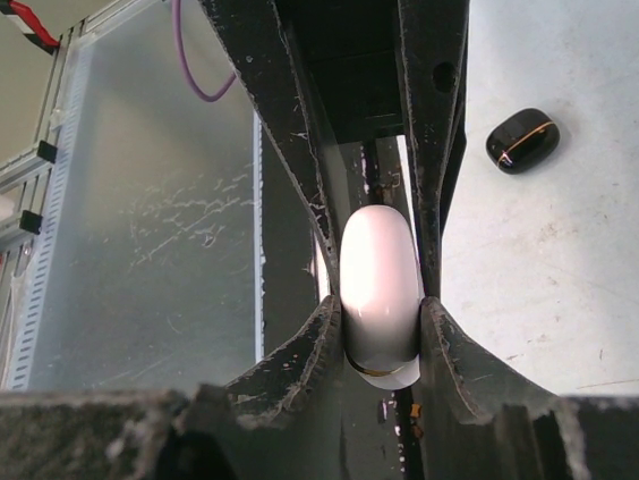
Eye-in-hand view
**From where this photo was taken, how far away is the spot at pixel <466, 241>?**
About 37.6 cm

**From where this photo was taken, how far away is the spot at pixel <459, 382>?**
About 8.0 cm

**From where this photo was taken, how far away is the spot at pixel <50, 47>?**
About 97.3 cm

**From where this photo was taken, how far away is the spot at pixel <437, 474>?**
About 8.9 cm

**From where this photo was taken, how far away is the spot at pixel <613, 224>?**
About 31.7 cm

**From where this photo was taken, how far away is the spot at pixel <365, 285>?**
About 13.3 cm

